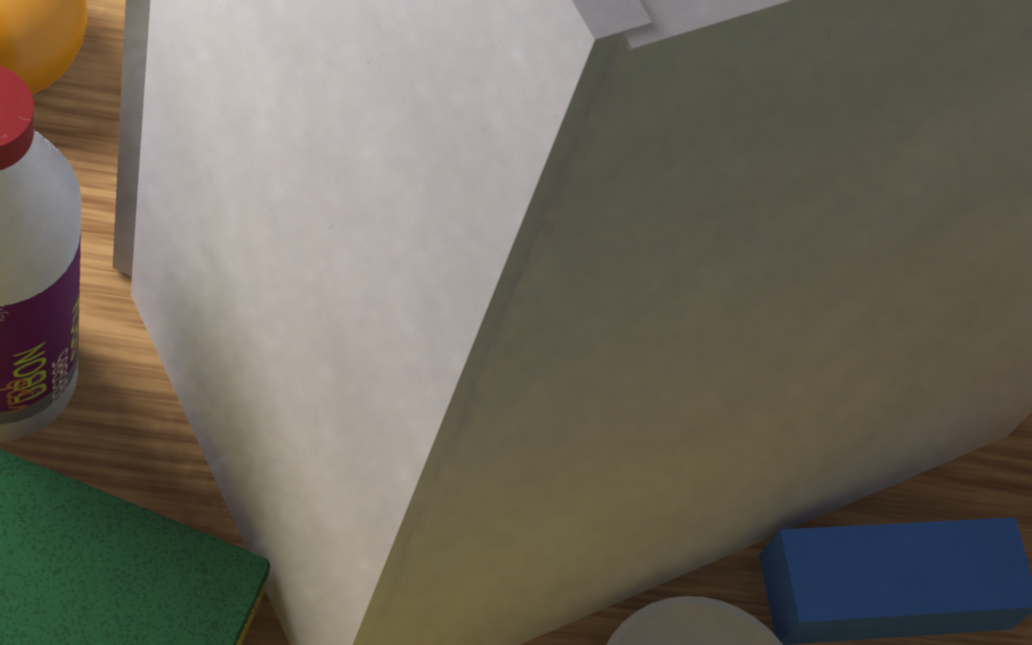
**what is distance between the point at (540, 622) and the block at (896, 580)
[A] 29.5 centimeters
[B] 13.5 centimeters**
B

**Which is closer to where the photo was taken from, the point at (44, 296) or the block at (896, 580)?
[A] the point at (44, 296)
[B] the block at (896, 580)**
A

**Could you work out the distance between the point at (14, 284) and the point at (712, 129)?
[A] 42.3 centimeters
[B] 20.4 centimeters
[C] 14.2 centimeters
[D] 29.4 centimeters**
D

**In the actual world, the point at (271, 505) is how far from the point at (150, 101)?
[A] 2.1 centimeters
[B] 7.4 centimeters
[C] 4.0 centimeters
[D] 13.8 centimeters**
D

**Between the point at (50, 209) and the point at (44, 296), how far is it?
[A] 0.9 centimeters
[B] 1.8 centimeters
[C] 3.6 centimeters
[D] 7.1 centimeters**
C

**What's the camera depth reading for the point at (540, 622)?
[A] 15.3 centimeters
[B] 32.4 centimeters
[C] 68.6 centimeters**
C

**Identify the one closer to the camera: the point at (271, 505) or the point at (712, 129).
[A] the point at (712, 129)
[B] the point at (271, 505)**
A

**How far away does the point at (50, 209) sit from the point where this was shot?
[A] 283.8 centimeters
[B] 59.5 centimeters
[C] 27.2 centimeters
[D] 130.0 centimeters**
B

